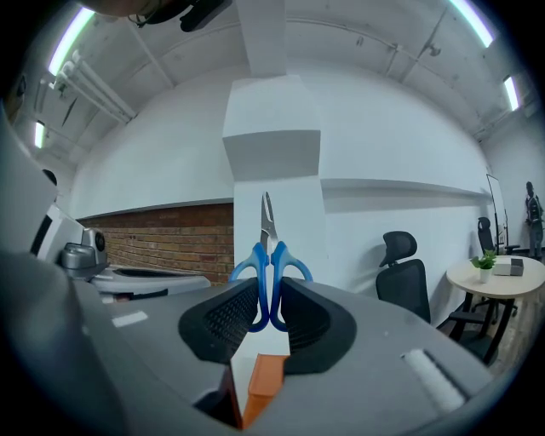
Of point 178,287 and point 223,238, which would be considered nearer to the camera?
point 178,287

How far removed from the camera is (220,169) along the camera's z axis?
681 millimetres

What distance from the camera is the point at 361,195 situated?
728 millimetres

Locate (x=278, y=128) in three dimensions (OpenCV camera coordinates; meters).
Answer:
(0.032, -0.352, 0.457)

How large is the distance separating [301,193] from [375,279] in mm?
730

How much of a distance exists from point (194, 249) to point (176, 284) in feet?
2.692

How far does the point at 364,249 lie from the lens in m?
0.671

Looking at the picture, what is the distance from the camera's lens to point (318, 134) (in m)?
0.457

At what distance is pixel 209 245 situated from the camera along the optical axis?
759 mm

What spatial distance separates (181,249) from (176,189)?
41.0 centimetres

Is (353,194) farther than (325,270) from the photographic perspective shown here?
Yes

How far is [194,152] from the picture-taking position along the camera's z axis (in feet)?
2.364

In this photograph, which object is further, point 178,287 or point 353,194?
point 353,194

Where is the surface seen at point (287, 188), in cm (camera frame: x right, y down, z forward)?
(7.5, -12.4, 57.7)

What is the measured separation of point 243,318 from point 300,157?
1.888 ft

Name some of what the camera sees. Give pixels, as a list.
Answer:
- orange box (264, 381)
- scissors (267, 266)

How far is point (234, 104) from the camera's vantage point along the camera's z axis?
50.9cm

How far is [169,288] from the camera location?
0.248ft
